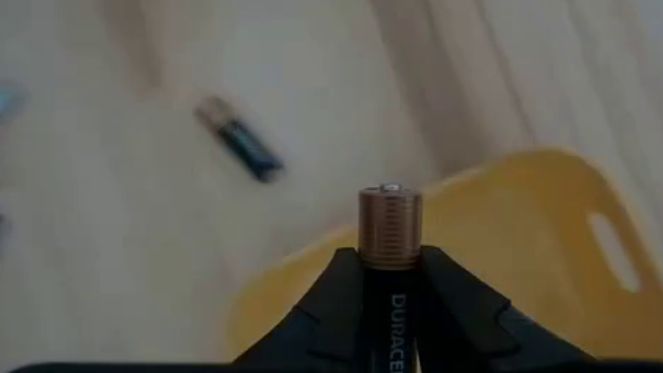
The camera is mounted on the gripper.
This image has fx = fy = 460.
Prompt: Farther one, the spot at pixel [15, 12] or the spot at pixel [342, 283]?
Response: The spot at pixel [15, 12].

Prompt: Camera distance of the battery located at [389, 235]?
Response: 3.8 inches.

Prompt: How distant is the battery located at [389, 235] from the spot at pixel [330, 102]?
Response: 5.6 inches.

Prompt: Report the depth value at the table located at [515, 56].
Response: 8.8 inches.

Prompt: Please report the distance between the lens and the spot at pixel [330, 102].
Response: 9.0 inches.

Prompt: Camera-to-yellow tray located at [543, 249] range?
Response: 8.4 inches.

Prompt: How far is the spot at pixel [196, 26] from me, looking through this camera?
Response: 9.2 inches.

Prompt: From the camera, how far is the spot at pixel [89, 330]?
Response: 9.1 inches.

